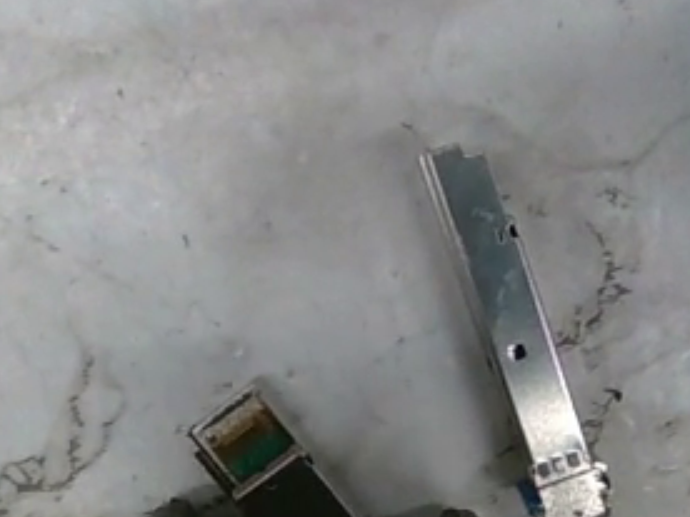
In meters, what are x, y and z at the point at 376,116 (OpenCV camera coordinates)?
(0.004, -0.020, 0.144)

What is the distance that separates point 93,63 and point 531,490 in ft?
0.287

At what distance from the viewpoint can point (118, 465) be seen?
14.8cm

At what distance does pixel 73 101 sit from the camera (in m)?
0.143

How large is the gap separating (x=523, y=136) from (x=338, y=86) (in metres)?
0.027

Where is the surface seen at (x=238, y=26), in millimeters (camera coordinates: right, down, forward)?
(-15, -32, 142)

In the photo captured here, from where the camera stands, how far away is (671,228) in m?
0.145

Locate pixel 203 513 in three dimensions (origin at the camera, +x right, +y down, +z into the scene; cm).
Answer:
(-2.2, 3.9, 14.8)

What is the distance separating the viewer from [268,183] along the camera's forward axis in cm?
14.4

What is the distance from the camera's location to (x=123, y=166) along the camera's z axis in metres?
0.144

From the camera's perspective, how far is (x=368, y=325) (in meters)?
0.146

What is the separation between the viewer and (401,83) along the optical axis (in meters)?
0.143

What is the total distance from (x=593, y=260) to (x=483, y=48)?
3.4 cm

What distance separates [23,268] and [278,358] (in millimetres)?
39

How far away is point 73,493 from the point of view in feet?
0.485

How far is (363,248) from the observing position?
14.5cm

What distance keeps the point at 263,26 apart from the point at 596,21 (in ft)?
0.152
